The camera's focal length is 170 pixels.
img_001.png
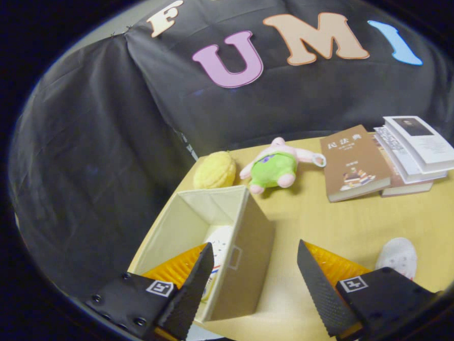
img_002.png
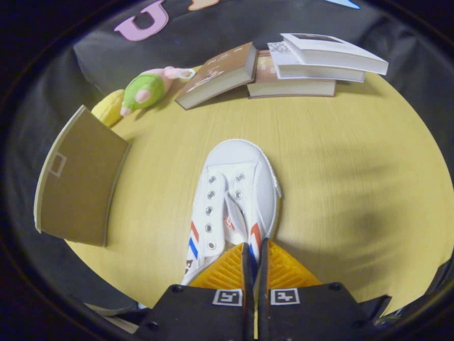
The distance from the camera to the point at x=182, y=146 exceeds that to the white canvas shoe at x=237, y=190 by 131 mm.
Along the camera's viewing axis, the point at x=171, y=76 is 373 mm out.
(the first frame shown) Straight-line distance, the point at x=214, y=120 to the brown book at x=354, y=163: 711 mm.
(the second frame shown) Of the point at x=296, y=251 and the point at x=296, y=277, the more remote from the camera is the point at x=296, y=251.
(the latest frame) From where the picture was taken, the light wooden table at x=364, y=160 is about 170 mm away.
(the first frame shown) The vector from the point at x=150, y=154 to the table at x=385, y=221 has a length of 1030 mm.
